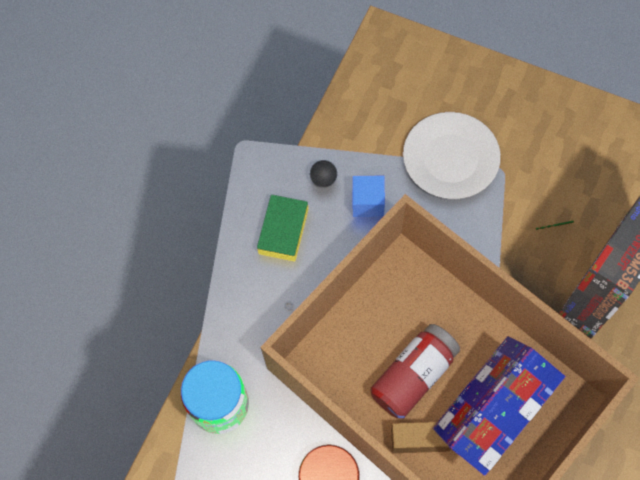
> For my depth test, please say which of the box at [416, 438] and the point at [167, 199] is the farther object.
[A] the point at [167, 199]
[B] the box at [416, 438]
[A] the point at [167, 199]
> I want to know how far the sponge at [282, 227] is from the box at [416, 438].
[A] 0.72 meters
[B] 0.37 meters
[B] 0.37 meters
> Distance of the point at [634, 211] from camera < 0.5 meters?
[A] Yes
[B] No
[B] No
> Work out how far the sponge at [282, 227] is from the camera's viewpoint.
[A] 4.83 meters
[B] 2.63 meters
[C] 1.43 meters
[C] 1.43 meters
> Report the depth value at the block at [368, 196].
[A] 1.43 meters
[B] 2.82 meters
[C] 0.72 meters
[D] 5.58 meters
[A] 1.43 meters
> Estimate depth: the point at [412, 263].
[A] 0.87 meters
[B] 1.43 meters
[B] 1.43 meters
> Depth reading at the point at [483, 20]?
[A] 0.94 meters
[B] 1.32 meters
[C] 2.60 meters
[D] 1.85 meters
[C] 2.60 meters
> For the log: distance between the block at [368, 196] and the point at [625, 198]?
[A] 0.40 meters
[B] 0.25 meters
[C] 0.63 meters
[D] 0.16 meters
[A] 0.40 meters
